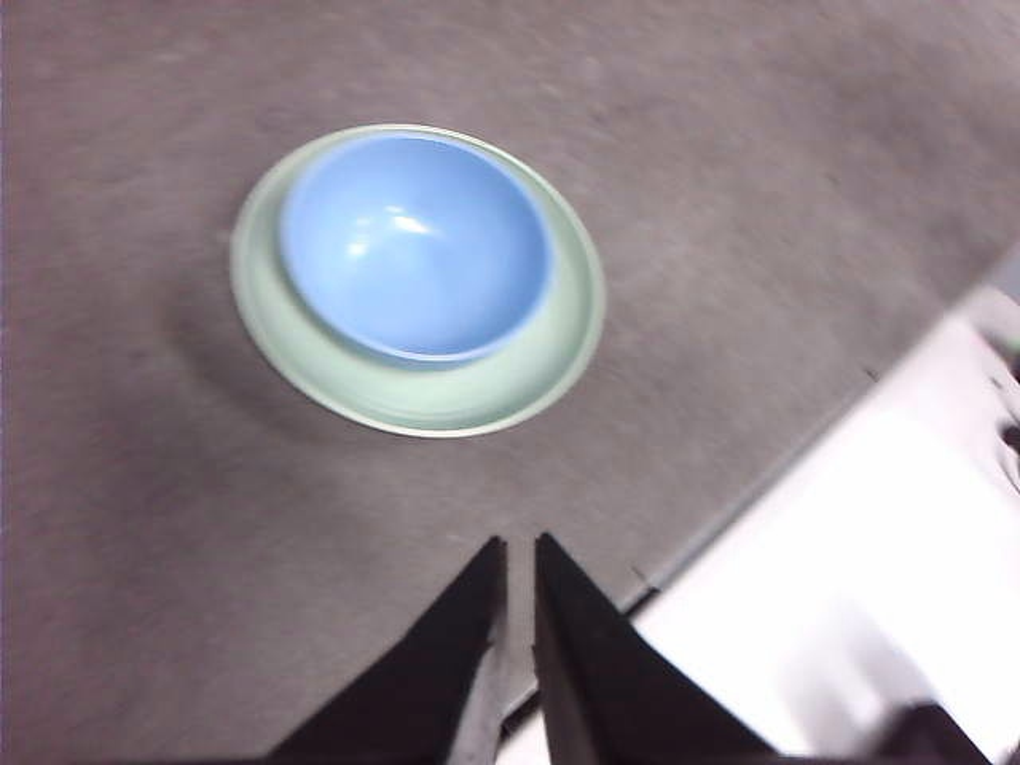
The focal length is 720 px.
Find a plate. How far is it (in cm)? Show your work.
Position in the image: (477, 394)
Endpoints: (231, 281), (603, 281)
Span in pixels = 603 − 231 = 372 px
True span ≈ 20.9 cm
Distance = focal length × true span / span in pixels = 720 × 20.9 / 372 = 40.5 cm
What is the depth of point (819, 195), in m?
0.54
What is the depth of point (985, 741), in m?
0.39
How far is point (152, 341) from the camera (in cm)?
37.5
